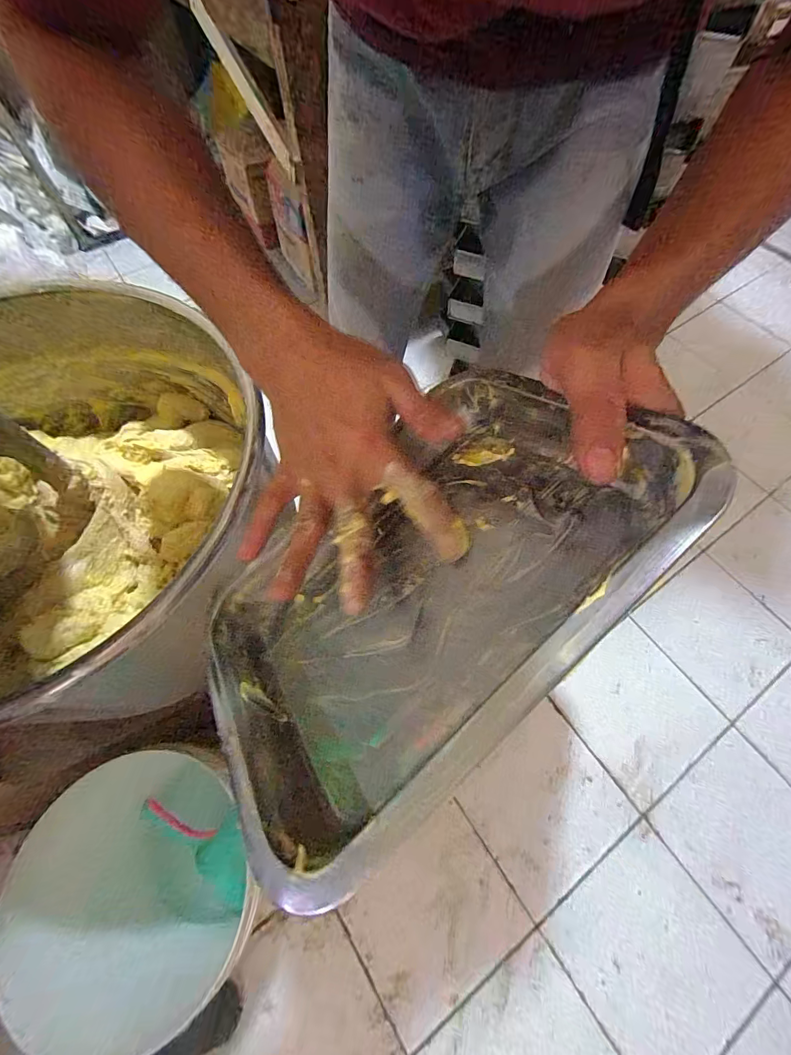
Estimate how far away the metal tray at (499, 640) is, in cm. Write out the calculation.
Opposite edges: (696, 423), (253, 873)
Actual size: about 35.1 cm
Size in the image = sqrt((696 - 253)^2 + (873 - 423)^2) = 631 px
Focal length: about 390 px
Distance from the camera = focal length * actual size / size in the image = 390 * 35.1 / 631 = 21.7 cm
